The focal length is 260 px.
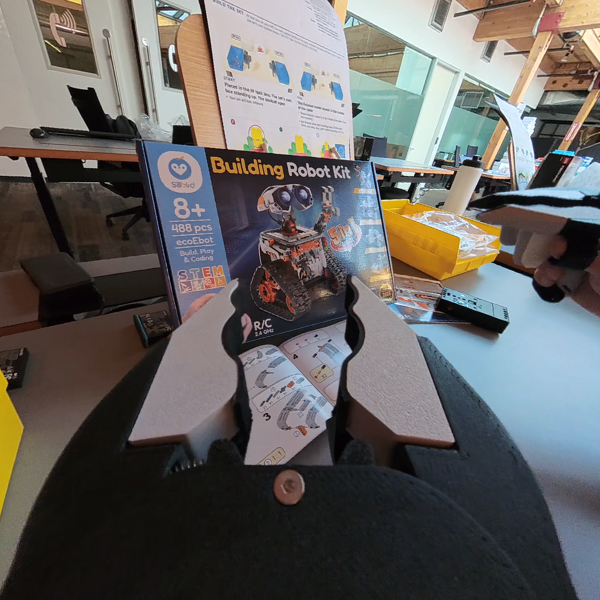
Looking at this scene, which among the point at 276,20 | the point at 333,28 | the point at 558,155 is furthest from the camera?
the point at 558,155

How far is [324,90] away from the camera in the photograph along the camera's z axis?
1.519ft

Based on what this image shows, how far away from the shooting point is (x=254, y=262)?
1.013ft

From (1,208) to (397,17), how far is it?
19.323 feet

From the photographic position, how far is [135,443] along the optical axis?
6.1cm

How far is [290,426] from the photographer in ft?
0.787

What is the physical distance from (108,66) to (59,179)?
3130 mm

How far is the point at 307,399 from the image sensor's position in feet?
0.869

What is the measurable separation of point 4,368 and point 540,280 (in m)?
0.556

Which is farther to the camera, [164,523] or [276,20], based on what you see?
[276,20]

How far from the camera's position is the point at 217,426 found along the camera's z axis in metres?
0.068

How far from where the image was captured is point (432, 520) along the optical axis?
46mm

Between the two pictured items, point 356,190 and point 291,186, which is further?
point 356,190

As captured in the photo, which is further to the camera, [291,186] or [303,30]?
[303,30]

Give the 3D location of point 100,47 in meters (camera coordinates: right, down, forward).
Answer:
(-2.247, -2.841, 2.969)

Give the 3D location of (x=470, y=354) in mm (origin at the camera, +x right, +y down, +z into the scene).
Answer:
(248, 79, 388)

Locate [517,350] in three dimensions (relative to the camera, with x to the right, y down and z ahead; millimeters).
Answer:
(334, 77, 410)

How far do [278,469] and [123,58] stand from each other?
184.62 inches

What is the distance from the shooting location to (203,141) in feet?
1.124

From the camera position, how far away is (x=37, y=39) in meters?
2.715

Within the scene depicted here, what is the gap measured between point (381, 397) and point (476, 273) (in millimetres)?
714

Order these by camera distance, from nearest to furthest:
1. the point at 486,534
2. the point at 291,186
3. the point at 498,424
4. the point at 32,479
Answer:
1. the point at 486,534
2. the point at 498,424
3. the point at 32,479
4. the point at 291,186

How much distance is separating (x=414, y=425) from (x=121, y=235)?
2.719 metres
